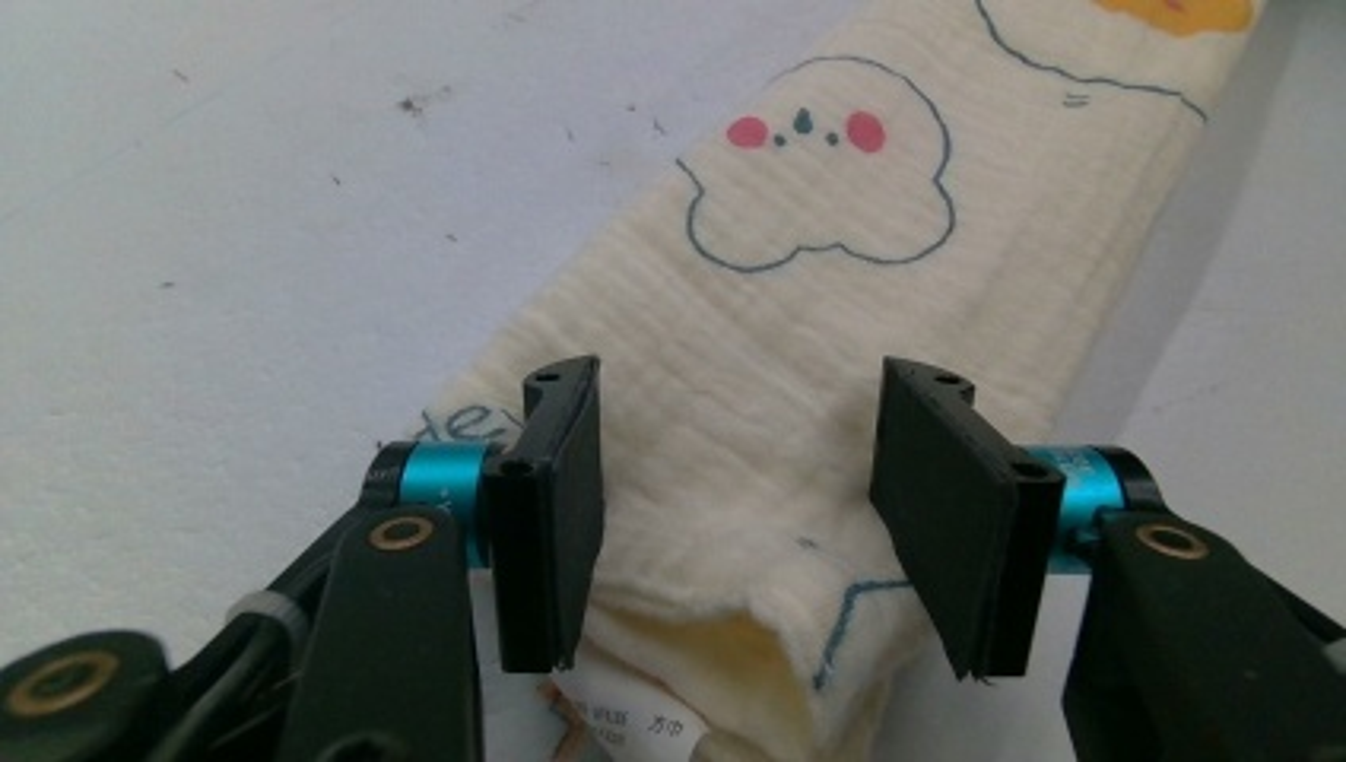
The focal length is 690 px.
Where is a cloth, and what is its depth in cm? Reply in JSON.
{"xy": [903, 214], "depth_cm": 12.1}
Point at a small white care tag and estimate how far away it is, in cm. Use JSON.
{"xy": [646, 725], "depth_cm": 8.2}
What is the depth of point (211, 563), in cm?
10.7
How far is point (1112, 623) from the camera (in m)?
0.062
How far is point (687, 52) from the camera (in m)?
0.175
